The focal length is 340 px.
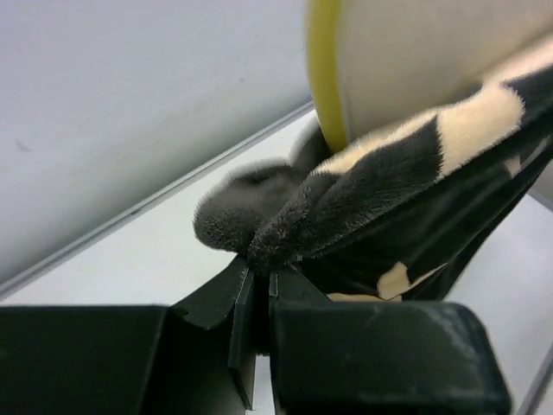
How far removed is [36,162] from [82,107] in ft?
0.311

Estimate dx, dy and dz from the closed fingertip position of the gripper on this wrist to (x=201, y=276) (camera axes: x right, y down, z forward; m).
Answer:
(-0.133, 0.099, 0.461)

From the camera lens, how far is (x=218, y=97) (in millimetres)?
632

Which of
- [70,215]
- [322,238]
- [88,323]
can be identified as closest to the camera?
[88,323]

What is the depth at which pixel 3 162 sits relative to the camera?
41.2 centimetres

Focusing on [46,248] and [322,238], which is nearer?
[322,238]

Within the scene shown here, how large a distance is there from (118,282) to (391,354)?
64.8 cm

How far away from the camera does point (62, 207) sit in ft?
1.716

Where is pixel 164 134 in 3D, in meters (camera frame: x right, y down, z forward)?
(-0.200, -0.136, 0.590)

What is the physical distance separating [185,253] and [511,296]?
60.8 cm

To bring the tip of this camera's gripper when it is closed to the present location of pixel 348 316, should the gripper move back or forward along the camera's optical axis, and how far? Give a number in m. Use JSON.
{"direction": "back", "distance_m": 0.115}

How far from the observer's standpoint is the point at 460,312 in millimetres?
34

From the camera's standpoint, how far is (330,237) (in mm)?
114

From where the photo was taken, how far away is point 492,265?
64.5cm

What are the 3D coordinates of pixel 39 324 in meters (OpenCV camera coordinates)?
(-0.024, 0.011, 0.033)

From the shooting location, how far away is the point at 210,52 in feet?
1.806

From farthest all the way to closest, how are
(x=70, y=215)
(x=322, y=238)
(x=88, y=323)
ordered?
(x=70, y=215)
(x=322, y=238)
(x=88, y=323)

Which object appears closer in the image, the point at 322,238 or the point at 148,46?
the point at 322,238

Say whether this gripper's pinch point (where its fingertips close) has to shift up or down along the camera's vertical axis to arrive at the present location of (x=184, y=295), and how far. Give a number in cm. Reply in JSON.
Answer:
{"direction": "down", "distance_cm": 12.9}

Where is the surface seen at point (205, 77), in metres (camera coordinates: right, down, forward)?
(-0.126, -0.231, 0.576)

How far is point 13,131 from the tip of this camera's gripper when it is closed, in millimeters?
416

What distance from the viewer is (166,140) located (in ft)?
1.972

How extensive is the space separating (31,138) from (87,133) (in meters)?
0.070

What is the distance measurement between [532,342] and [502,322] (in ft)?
0.174

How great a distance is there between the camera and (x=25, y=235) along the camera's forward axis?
1.656 ft

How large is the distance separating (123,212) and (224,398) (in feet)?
2.087

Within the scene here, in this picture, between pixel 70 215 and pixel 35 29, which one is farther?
pixel 70 215
